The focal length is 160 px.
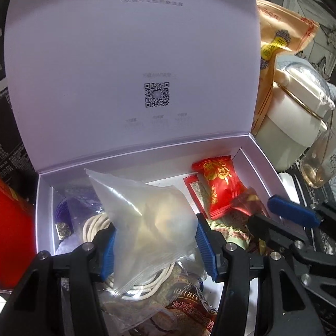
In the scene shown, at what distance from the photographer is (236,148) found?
0.565 feet

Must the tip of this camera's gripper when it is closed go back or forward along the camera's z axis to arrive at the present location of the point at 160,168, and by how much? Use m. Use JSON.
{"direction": "forward", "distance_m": 0.028}

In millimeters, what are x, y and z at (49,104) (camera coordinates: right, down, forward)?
(-80, -45, 80)

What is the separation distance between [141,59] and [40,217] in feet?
0.448

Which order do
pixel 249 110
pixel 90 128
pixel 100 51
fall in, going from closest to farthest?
pixel 100 51 → pixel 90 128 → pixel 249 110

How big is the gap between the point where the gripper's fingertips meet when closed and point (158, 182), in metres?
0.051

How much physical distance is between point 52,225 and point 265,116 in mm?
261

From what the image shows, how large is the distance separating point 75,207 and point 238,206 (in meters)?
0.141

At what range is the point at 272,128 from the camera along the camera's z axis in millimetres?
167

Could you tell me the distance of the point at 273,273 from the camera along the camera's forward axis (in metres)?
0.051

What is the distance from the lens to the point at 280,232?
87mm

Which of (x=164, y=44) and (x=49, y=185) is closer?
(x=164, y=44)

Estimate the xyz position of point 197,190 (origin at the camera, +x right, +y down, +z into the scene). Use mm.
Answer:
(33, 24, 174)

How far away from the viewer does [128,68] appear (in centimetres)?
8.9

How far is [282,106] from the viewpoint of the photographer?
14.2 centimetres

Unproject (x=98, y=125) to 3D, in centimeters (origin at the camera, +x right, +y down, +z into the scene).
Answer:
(-4.9, -3.2, 10.4)

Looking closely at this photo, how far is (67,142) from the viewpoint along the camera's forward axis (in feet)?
0.332

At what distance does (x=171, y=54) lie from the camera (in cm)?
9.2

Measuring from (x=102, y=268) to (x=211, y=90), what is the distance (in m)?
0.145

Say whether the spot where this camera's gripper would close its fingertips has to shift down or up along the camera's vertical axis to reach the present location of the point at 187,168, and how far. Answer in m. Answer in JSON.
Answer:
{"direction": "up", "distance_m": 0.040}

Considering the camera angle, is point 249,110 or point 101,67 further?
point 249,110

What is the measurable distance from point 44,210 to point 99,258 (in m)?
0.073

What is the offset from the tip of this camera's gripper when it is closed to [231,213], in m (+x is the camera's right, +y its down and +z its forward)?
(0.069, 0.001, 0.010)

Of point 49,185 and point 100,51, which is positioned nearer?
point 100,51

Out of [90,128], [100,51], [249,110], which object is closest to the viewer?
[100,51]

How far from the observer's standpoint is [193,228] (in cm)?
10.2

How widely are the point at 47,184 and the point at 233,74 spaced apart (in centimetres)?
19.1
